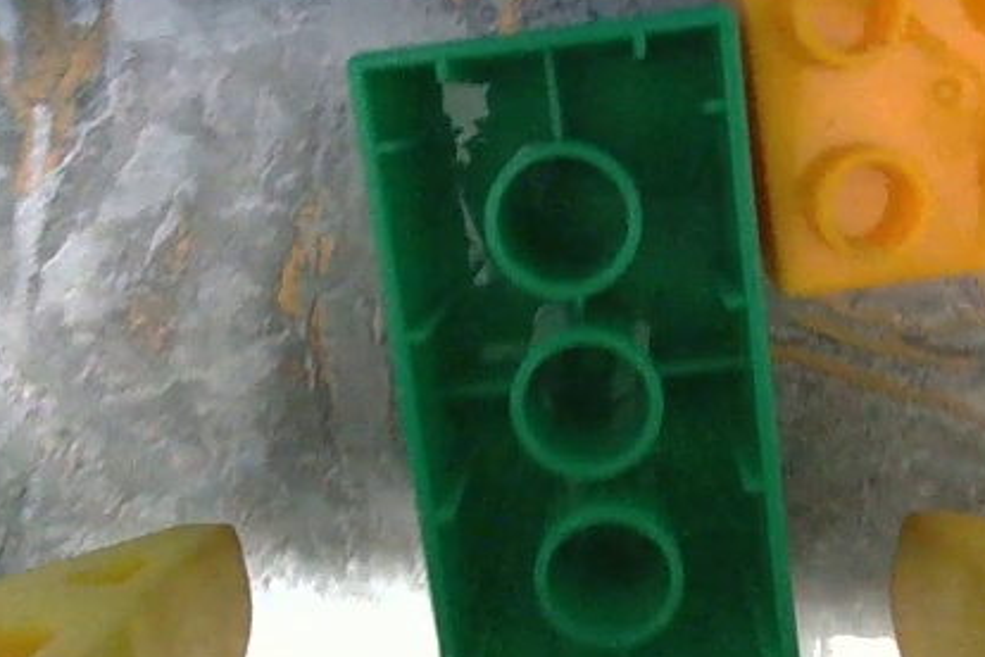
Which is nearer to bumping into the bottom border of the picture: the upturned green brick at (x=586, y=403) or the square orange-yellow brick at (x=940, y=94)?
the upturned green brick
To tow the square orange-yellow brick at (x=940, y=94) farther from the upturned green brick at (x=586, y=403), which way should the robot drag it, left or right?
right
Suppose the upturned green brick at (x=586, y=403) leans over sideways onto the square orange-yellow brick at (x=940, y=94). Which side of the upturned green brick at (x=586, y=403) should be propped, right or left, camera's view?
right
